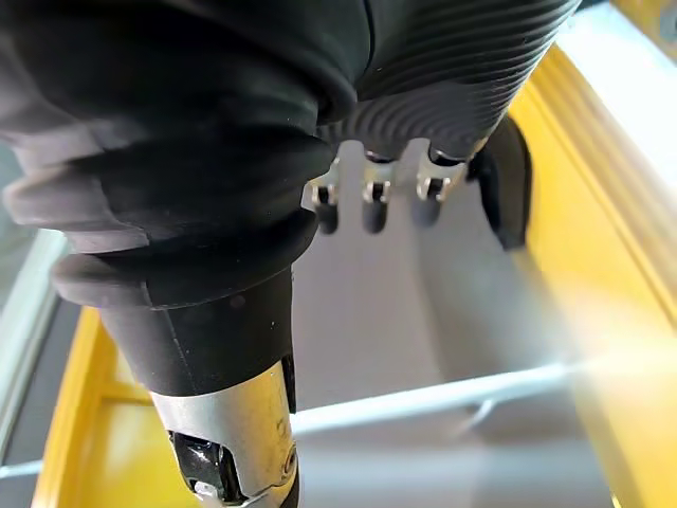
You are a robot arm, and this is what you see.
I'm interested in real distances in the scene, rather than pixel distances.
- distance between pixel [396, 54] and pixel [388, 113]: 2 cm
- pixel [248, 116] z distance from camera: 5 cm
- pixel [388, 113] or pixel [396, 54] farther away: pixel [388, 113]
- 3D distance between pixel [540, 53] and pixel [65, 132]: 10 cm
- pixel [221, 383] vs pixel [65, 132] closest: pixel [65, 132]
